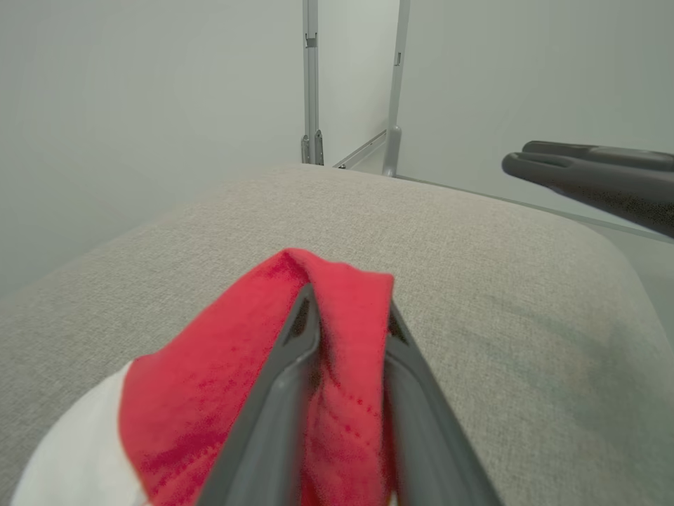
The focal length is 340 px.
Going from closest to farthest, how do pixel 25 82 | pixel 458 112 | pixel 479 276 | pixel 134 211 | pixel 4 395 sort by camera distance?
1. pixel 4 395
2. pixel 479 276
3. pixel 25 82
4. pixel 134 211
5. pixel 458 112

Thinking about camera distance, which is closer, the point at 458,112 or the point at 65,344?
the point at 65,344

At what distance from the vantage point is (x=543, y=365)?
228 millimetres

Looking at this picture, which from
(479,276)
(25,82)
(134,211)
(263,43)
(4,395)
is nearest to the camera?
(4,395)

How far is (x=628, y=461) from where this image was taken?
0.574 feet

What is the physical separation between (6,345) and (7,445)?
0.090m

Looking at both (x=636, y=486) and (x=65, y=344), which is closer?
(x=636, y=486)

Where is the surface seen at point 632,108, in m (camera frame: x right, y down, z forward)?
(0.740, -0.364, 0.822)

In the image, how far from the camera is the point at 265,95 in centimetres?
90.4

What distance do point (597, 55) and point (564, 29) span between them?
4.01 inches

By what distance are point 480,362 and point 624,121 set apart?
99.1 cm

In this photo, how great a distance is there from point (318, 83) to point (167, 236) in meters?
0.883

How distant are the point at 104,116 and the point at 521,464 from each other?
0.715 m

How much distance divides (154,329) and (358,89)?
1.278 metres

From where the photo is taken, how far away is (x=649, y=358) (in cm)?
23.9

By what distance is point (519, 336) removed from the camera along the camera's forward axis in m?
0.249

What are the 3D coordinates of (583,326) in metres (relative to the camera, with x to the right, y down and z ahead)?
(0.198, 0.059, 0.263)

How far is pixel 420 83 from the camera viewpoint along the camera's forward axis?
1.070m

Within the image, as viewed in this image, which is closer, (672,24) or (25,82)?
(25,82)

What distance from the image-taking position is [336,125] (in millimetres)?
1248

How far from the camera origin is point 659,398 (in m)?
0.210

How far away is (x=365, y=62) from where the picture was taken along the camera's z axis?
1.286 metres

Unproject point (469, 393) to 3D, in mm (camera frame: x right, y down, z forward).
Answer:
(80, 85, 201)
